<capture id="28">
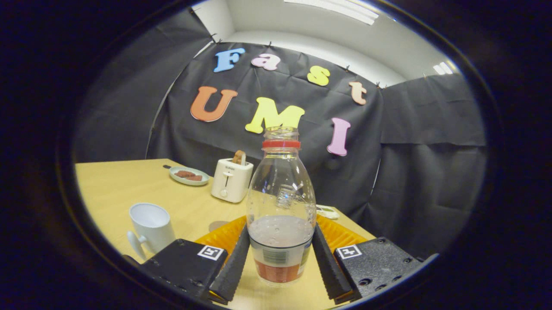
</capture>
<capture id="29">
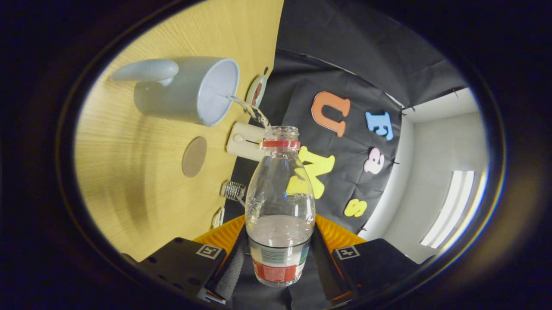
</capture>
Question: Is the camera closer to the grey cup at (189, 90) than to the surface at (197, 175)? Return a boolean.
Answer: true

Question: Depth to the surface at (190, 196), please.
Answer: 285 mm

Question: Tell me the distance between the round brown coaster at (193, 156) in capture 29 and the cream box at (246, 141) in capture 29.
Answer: 203 mm

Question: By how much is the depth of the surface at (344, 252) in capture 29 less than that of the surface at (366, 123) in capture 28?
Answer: 896 mm

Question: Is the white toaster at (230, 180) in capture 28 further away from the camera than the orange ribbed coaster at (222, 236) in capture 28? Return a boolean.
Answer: true

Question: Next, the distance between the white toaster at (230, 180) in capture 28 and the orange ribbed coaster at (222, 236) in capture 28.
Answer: 387 mm

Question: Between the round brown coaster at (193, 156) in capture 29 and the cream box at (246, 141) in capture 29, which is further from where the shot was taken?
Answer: the cream box

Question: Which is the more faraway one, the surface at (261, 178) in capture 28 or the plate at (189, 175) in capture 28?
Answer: the plate at (189, 175) in capture 28

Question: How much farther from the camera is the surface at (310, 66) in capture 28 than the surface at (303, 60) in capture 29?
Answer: 179 mm

